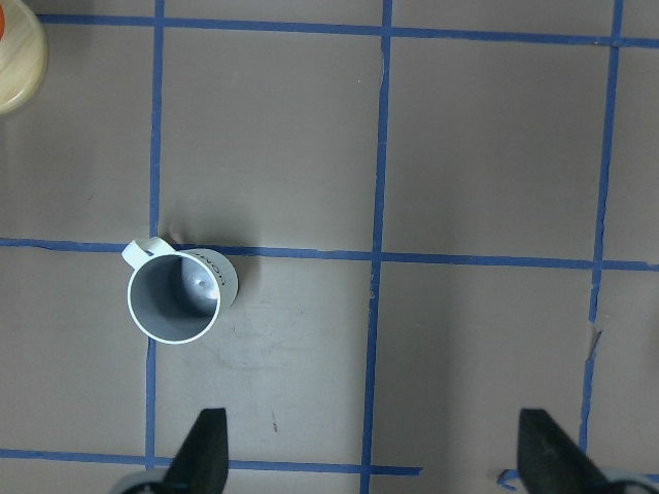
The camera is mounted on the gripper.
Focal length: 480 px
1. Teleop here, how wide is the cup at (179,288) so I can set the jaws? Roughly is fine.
The span of the cup at (179,288) from edge to edge is 11 centimeters.
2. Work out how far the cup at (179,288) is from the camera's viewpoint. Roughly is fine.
The z-distance from the camera to the cup at (179,288) is 53 centimeters.
